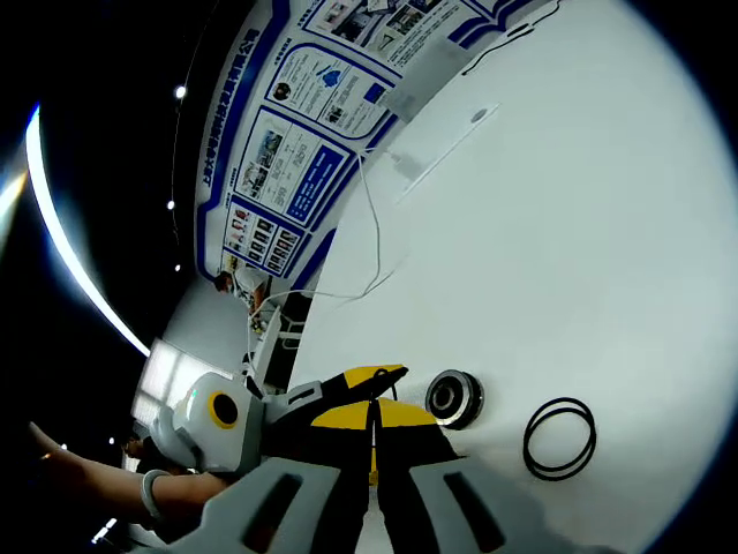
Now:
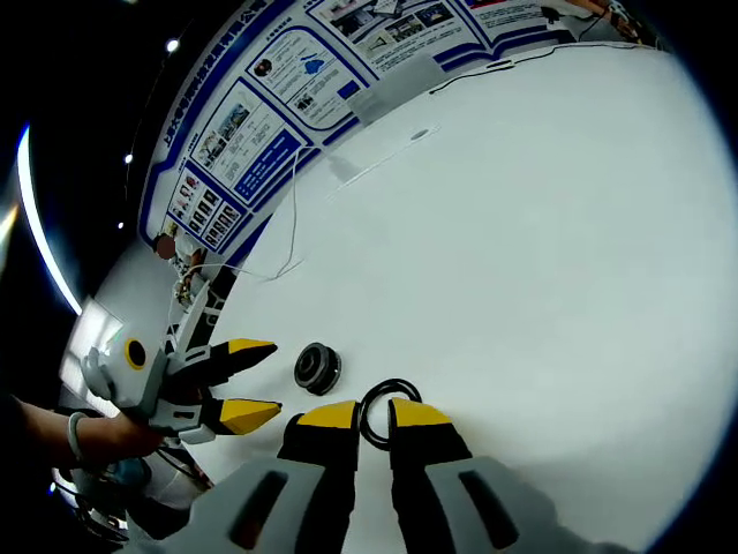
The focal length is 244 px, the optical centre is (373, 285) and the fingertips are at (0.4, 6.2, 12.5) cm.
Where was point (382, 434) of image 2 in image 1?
[550, 465]
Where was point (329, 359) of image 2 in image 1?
[473, 389]
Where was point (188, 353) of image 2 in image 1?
[290, 393]
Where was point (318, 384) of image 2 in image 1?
[462, 420]
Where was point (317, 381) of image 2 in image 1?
[462, 417]
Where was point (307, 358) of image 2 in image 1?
[442, 390]
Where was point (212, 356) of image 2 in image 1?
[325, 394]
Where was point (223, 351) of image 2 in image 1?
[338, 386]
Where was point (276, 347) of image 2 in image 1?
[406, 370]
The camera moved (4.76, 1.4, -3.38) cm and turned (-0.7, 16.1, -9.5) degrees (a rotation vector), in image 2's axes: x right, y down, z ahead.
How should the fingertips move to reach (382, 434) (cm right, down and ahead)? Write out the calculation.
In image 1: (550, 465)
Lens distortion: too large to triangulate
Estimated depth ~ 13.6 cm
Right of the camera ~ 0.6 cm
Down from the camera ~ 9.6 cm
Offset = (right, down, depth) - fingertips = (0.6, 9.6, 13.6) - (0.4, 6.2, 12.5) = (0.2, 3.4, 1.1) cm
Would closing now pinch that exact spot? no
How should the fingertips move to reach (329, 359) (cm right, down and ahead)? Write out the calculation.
In image 1: (473, 389)
Lens distortion: too large to triangulate
Estimated depth ~ 18.7 cm
Right of the camera ~ -3.6 cm
Down from the camera ~ 6.0 cm
Offset = (right, down, depth) - fingertips = (-3.6, 6.0, 18.7) - (0.4, 6.2, 12.5) = (-4.0, -0.2, 6.2) cm
Would closing now pinch that exact spot? no
